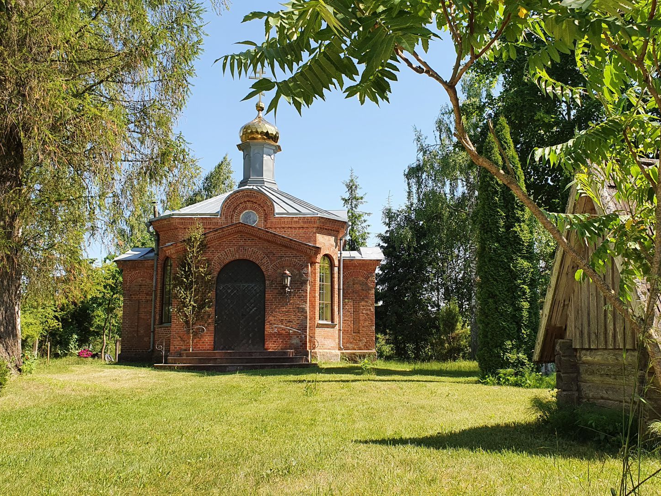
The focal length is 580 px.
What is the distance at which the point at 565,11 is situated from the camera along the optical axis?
1927 millimetres

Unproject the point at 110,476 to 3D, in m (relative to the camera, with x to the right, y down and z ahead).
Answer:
(-1.82, 1.89, 4.79)

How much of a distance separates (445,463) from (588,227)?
283 centimetres

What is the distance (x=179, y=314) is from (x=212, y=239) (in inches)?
103

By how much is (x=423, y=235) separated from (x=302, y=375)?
19.2 meters

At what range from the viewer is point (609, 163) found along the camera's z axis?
10.9 feet

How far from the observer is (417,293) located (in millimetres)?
31654

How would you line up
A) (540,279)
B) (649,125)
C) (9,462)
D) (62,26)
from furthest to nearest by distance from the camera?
(540,279) → (62,26) → (9,462) → (649,125)

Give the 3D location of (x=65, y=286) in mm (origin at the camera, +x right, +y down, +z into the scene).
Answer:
(-5562, 805, 12144)

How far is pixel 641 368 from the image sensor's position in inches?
245

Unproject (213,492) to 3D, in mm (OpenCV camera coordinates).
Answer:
(-873, 1824, 4314)

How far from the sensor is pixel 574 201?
6.79 m

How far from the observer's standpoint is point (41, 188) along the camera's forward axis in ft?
36.3

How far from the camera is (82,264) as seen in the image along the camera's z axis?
12039 millimetres

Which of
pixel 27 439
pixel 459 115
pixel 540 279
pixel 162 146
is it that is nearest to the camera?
pixel 459 115

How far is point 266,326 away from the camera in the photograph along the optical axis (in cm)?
1857

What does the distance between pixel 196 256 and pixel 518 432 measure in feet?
44.4

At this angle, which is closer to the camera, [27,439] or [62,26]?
[27,439]

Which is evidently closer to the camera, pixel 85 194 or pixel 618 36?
pixel 618 36

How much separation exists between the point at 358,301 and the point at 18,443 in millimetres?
16417

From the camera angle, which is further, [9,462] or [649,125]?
[9,462]

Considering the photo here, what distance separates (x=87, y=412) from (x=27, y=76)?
228 inches

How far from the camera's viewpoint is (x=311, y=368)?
56.2 feet
